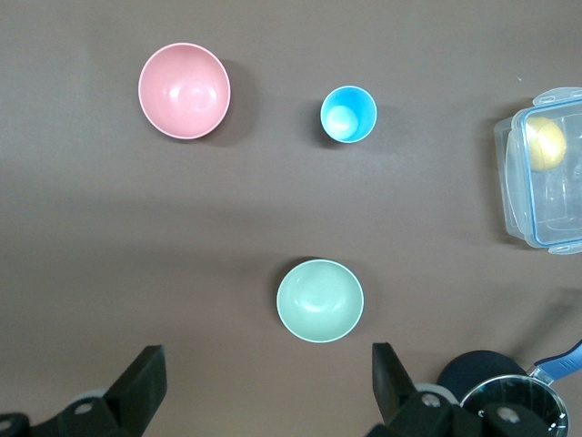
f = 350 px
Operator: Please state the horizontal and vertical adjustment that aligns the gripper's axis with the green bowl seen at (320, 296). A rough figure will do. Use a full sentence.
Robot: In the gripper's own frame, pointing the fingers straight at the green bowl seen at (320, 296) calls for a shift of 0.06 m right and 0.12 m down.
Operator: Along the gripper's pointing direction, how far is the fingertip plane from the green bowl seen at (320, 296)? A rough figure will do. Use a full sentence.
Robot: The forward distance from the fingertips along the approach axis to the green bowl seen at (320, 296) is 0.42 m.
